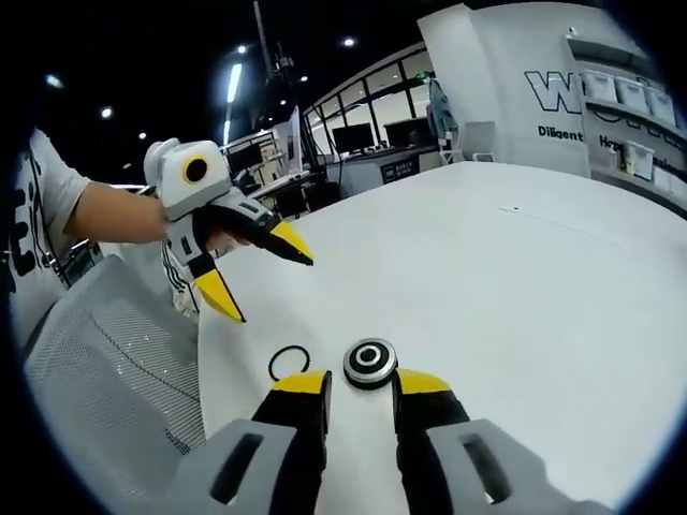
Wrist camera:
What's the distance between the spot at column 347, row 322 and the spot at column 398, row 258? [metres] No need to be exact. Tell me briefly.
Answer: Close to 0.13 m.
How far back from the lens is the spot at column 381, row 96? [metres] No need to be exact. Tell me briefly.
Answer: Approximately 3.28 m.
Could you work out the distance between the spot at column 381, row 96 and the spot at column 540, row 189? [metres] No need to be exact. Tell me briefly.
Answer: Just about 4.01 m.
